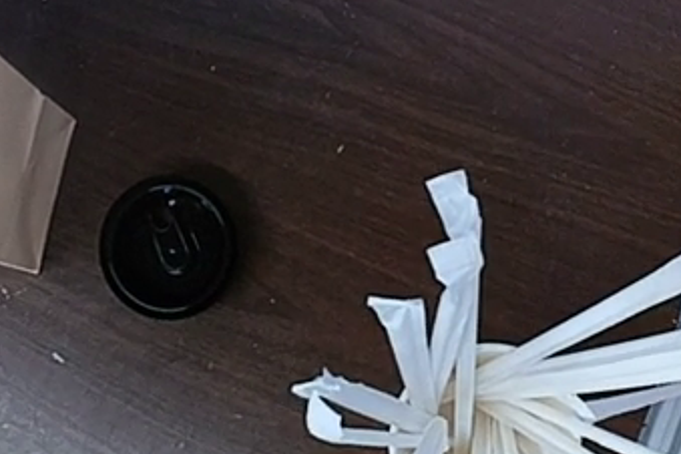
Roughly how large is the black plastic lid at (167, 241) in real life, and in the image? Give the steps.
True size ≈ 8.5 cm
Edges: (167, 181), (167, 318)
Size in pixels = 318 − 181 = 137 px
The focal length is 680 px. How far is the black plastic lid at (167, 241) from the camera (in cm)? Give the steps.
Depth = focal length × true size / size in pixels = 680 × 8.5 / 137 = 42.2 cm
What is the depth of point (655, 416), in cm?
40.3
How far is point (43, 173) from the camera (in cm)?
41.9
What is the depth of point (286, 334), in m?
0.411
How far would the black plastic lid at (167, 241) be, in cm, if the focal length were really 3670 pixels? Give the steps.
Depth = focal length × true size / size in pixels = 3670 × 8.5 / 137 = 227.7 cm
